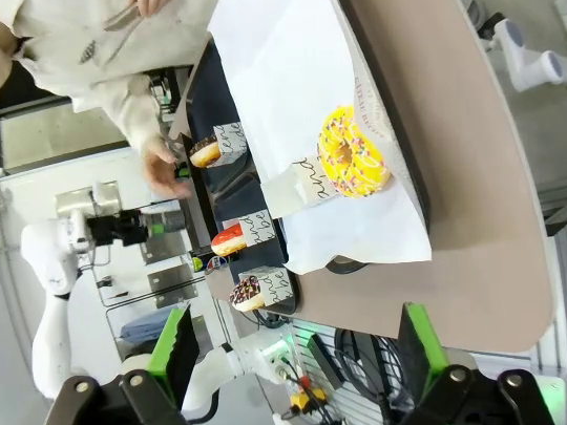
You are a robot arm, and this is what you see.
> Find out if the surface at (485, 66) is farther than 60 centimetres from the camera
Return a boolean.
False
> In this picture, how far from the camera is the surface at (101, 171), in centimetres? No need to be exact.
320 centimetres.
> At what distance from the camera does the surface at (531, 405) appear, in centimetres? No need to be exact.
7 centimetres.
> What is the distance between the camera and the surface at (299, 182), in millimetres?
Somewhere near 428 millimetres.
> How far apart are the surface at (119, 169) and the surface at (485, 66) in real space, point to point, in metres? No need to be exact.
3.44 metres
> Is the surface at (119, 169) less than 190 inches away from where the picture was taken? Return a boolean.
True
